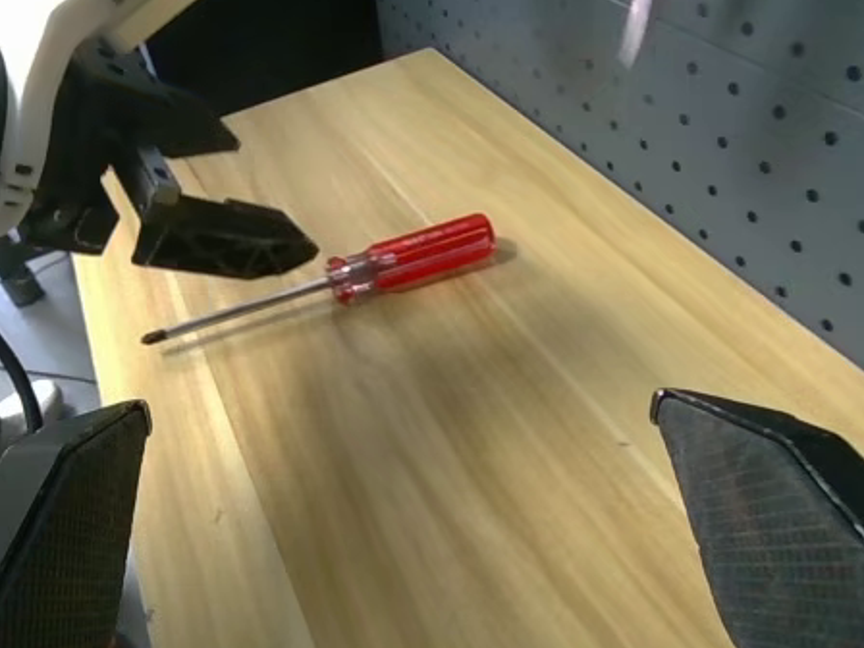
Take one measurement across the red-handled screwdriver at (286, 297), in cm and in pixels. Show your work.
Actual size ≈ 17.7 cm
Endpoints: (144, 341), (492, 235)
Size in pixels = √((492 − 144)² + (341 − 235)²) = 364 px
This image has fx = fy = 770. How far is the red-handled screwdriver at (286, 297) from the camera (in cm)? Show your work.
Distance from the camera = focal length × actual size / size in pixels = 770 × 17.7 / 364 = 37.4 cm
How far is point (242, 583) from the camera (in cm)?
28.0
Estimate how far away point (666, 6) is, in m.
0.317
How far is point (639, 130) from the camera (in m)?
0.366
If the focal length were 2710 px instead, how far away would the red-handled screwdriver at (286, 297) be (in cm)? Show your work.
Distance from the camera = focal length × actual size / size in pixels = 2710 × 17.7 / 364 = 131.8 cm
